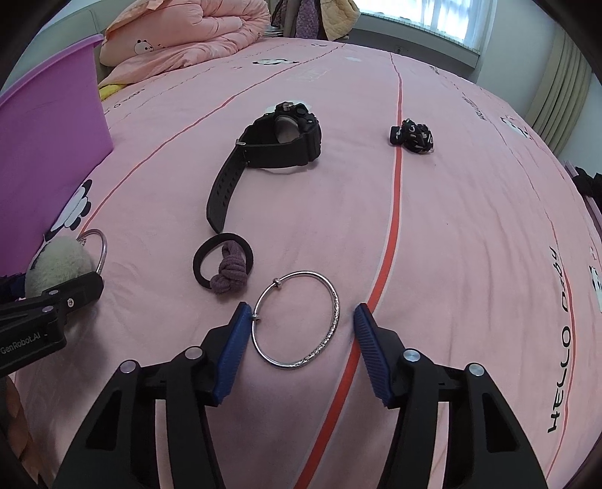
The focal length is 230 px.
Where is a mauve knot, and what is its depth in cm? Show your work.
Location: (230, 279)
Endpoints: (219, 265), (247, 275)
Size in pixels = √((247 - 219)² + (275 - 265)²) = 30 px
Physical size ≈ 1.6 cm
Depth = focal length · physical size / size in pixels = 230 · 1.6 / 30 = 12.3 cm
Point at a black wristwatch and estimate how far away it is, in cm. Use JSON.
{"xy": [268, 148], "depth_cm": 16.3}
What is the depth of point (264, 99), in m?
0.278
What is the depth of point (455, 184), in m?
0.185
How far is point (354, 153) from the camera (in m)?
0.200
